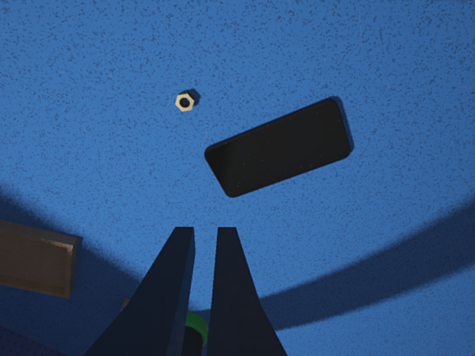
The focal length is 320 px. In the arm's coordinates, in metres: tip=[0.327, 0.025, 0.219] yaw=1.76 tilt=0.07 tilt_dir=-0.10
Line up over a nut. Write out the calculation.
Nut: pixel (185, 106)
Spot straight below the gripper: (228, 81)
Offset right in the image ≈ -0.042 m
Offset up in the image ≈ -0.023 m
Image right, in the arm's axes = (cos(yaw), sin(yaw)) = (cos(1.76), sin(1.76)) = (-0.188, 0.982)
Image up, in the arm's axes = (-sin(yaw), cos(yaw)) = (-0.982, -0.188)
Move = offset right · image right + offset up · image up = -0.042 · (-0.188, 0.982) + (-0.023) · (-0.982, -0.188) = (0.030, -0.037) m
Target = tip + move = (0.327, 0.025) + (0.030, -0.037) = (0.357, -0.012) m
Length of the move = √(0.030² + (-0.037)²) = 0.048 m
Lined up already (within 0.02 m)? 0.048 ≥ 0.02, so no
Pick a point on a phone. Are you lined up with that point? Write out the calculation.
Phone: pixel (280, 149)
Spot straight below the gripper: (228, 81)
Offset right in the image ≈ 0.054 m
Offset up in the image ≈ -0.067 m
Image right, in the arm's axes = (cos(yaw), sin(yaw)) = (cos(1.76), sin(1.76)) = (-0.188, 0.982)
Image up, in the arm's axes = (-sin(yaw), cos(yaw)) = (-0.982, -0.188)
Move = offset right · image right + offset up · image up = 0.054 · (-0.188, 0.982) + (-0.067) · (-0.982, -0.188) = (0.056, 0.066) m
Target = tip + move = (0.327, 0.025) + (0.056, 0.066) = (0.383, 0.091) m
Length of the move = √(0.056² + 0.066²) = 0.087 m
Lined up (within 0.02 m)? 0.087 ≥ 0.02, so no
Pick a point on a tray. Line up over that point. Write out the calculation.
Tray: pixel (37, 259)
Spot straight below the gripper: (228, 81)
Offset right in the image ≈ -0.260 m
Offset up in the image ≈ -0.247 m
Image right, in the arm's axes = (cos(yaw), sin(yaw)) = (cos(1.76), sin(1.76)) = (-0.188, 0.982)
Image up, in the arm's axes = (-sin(yaw), cos(yaw)) = (-0.982, -0.188)
Move = offset right · image right + offset up · image up = -0.260 · (-0.188, 0.982) + (-0.247) · (-0.982, -0.188) = (0.291, -0.209) m
Target = tip + move = (0.327, 0.025) + (0.291, -0.209) = (0.618, -0.184) m
Length of the move = √(0.291² + (-0.209)²) = 0.358 m
Lined up already (within 0.02 m)? 0.358 ≥ 0.02, so no
